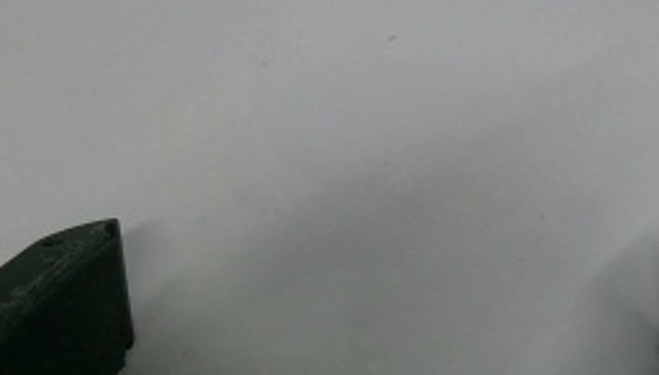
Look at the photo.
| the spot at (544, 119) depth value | 11.7 centimeters. |
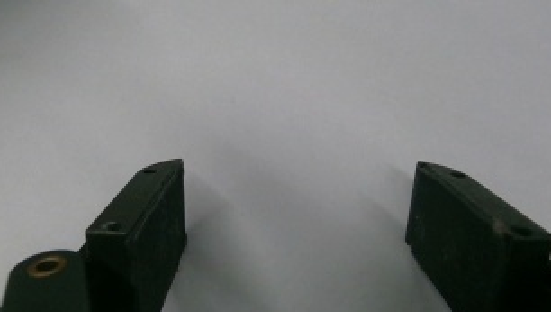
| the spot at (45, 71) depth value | 13.3 centimeters. |
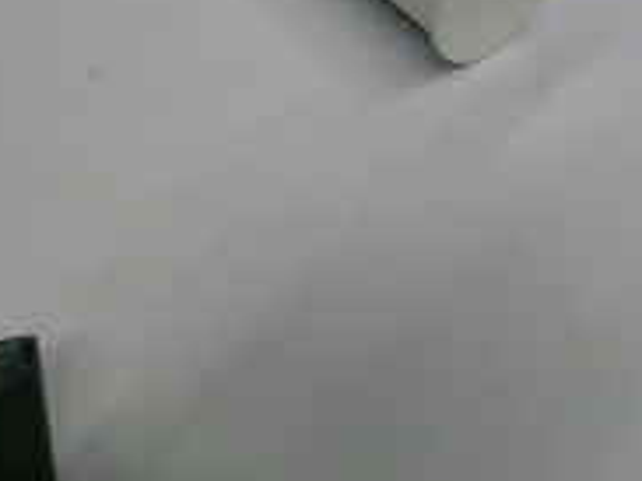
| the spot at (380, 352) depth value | 10.5 centimeters. |
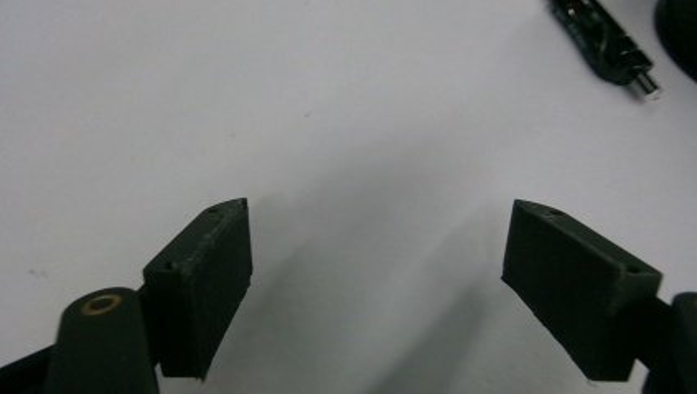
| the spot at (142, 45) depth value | 15.6 centimeters. |
